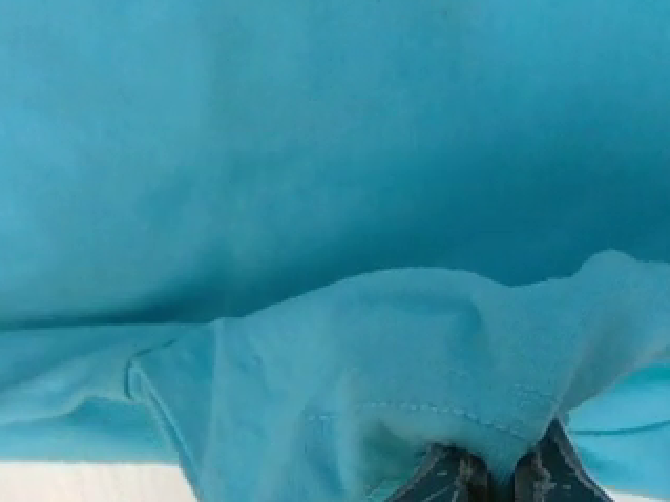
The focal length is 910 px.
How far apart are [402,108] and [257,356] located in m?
0.07

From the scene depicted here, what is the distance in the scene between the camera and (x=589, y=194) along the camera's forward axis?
0.726 feet

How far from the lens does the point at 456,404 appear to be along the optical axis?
0.13m

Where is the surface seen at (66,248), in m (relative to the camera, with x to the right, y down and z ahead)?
(-0.069, 0.000, 0.262)

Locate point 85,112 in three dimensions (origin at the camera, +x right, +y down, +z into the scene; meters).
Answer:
(-0.061, -0.035, 0.250)

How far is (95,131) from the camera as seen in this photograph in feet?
0.82

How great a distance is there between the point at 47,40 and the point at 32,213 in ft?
0.15

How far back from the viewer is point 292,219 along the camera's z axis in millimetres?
243

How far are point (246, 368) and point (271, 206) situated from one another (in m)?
0.05

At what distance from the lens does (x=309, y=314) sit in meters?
0.19

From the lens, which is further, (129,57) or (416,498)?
(129,57)

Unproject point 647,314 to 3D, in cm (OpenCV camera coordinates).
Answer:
(5.9, 1.2, 16.4)

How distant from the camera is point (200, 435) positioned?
0.763 feet

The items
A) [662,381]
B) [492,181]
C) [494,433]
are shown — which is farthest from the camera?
[492,181]

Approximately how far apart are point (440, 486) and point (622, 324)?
0.07 metres

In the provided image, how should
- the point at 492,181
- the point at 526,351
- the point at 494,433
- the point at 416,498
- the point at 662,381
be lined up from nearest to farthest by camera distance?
1. the point at 416,498
2. the point at 494,433
3. the point at 526,351
4. the point at 662,381
5. the point at 492,181

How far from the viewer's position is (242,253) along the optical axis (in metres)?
0.25

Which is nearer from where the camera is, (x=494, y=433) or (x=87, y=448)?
(x=494, y=433)

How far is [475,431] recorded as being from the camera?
4.75 inches

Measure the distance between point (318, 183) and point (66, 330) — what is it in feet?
0.27

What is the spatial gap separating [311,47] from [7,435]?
141 mm

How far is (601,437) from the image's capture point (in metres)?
0.22

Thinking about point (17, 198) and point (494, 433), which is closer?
point (494, 433)
